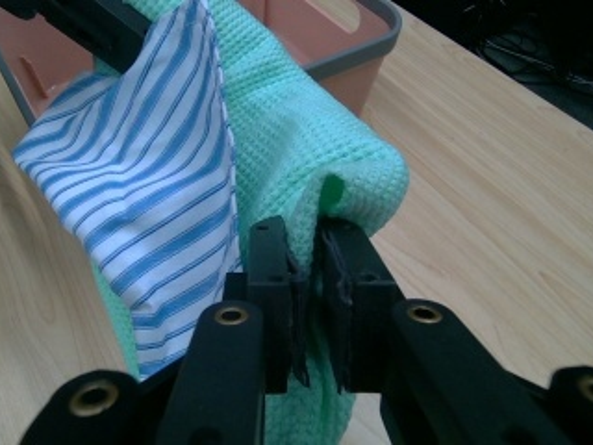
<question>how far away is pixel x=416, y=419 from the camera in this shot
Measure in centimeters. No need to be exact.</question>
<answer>approx. 7 cm</answer>
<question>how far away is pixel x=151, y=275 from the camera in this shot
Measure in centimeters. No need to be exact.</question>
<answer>approx. 12 cm</answer>
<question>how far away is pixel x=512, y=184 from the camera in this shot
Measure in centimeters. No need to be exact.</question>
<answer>approx. 35 cm</answer>
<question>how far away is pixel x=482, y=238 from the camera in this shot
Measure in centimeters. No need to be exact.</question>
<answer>approx. 31 cm</answer>
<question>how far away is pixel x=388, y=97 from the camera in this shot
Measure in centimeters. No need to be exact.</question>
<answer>approx. 39 cm</answer>
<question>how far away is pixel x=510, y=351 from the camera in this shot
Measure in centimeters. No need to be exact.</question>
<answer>approx. 26 cm</answer>
